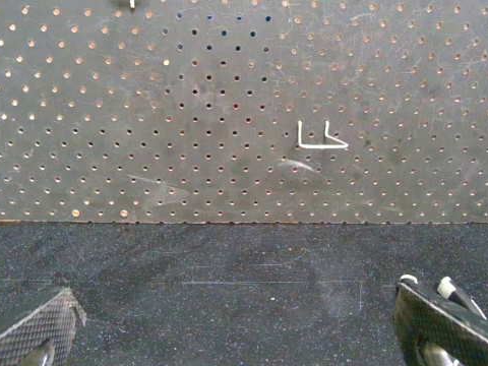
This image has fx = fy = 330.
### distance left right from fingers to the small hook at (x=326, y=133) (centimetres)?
Estimate: 8 centimeters to the right.

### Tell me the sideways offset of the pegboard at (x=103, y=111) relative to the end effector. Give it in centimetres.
13 centimeters to the left.

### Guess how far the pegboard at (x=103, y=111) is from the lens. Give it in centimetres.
Estimated at 31 centimeters.

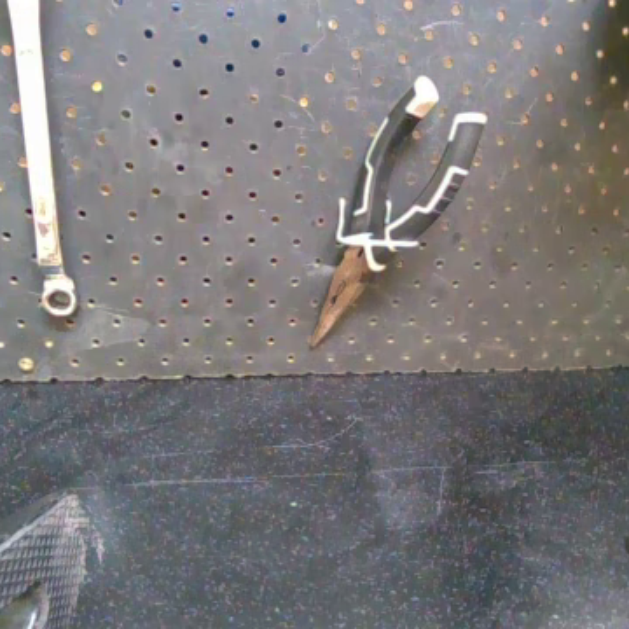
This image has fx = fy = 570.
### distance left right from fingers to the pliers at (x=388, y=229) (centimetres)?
Estimate: 1 centimeter to the right.

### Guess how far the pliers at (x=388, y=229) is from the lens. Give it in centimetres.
Estimated at 31 centimeters.

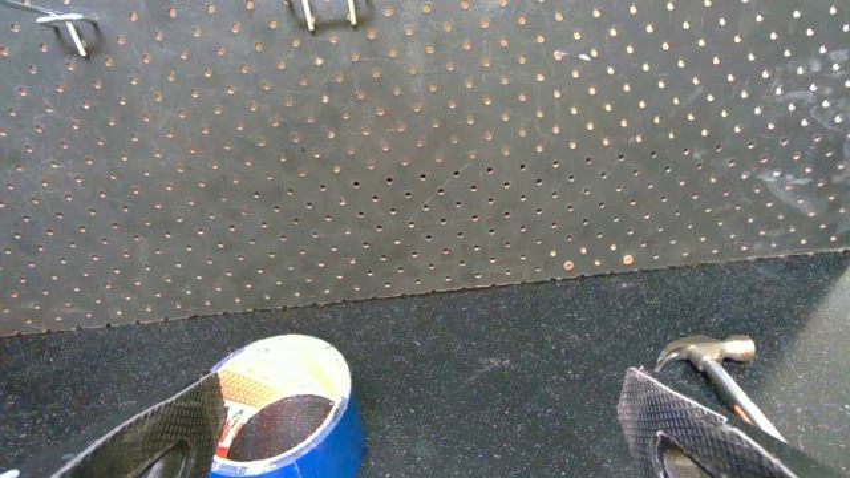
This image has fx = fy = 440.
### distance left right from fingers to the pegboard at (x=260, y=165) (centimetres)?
Estimate: 13 centimeters to the left.

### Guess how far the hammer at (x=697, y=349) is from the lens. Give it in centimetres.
Estimated at 28 centimeters.

